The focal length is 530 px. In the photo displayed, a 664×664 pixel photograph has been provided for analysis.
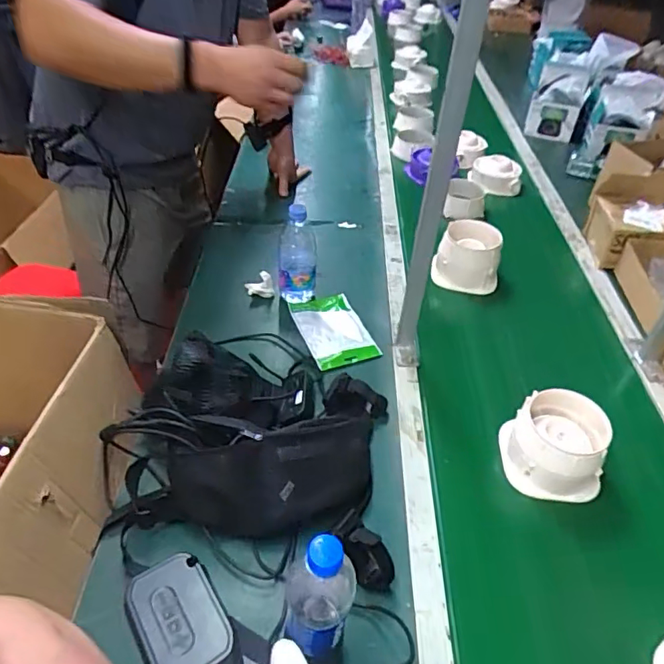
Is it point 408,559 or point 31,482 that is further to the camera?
point 408,559

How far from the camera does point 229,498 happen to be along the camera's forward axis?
64.6 centimetres

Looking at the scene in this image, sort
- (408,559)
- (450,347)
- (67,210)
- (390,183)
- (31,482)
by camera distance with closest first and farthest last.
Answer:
1. (31,482)
2. (408,559)
3. (450,347)
4. (67,210)
5. (390,183)

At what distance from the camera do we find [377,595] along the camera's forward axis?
638 mm

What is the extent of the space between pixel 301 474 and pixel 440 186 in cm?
47.2

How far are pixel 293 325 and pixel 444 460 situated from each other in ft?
1.221

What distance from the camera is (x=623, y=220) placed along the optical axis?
42.07 inches

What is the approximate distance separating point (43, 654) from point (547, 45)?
6.876 ft

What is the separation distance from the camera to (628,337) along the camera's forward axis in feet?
3.159

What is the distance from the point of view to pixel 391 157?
1403 mm

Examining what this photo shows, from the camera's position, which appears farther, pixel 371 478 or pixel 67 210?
pixel 67 210

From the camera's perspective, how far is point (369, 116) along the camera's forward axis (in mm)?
1535

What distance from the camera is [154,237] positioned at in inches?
45.96

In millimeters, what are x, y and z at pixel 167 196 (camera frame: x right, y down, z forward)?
(-359, -296, 1149)

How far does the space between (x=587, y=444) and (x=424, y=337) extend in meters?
0.404

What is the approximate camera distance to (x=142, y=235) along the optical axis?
3.777 feet

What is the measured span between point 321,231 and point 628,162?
67.0 centimetres

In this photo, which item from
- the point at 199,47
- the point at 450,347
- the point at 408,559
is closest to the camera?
the point at 408,559

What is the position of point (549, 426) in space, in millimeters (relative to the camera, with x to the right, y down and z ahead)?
(315, 138, 765)

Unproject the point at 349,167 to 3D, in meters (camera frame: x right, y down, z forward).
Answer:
(0.049, -0.451, 1.446)

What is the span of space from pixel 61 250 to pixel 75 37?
3.889ft

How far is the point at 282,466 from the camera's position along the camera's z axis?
0.667 m

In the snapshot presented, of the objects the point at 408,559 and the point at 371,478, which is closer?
the point at 408,559
